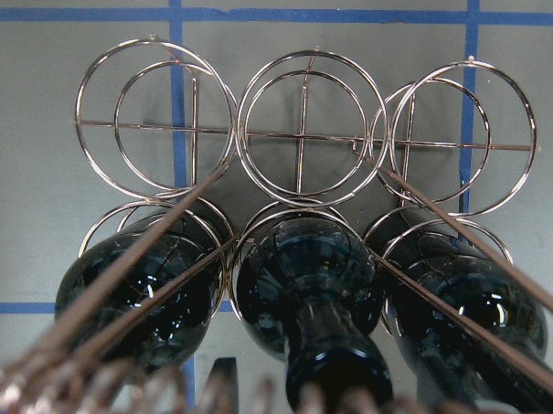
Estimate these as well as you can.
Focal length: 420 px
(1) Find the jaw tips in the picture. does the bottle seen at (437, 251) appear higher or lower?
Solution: In the picture, the bottle seen at (437, 251) appears higher than the jaw tips.
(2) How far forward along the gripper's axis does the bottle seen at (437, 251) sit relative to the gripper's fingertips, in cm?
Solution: Close to 8.3 cm.
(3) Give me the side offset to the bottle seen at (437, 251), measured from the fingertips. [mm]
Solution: From here, 69 mm right.
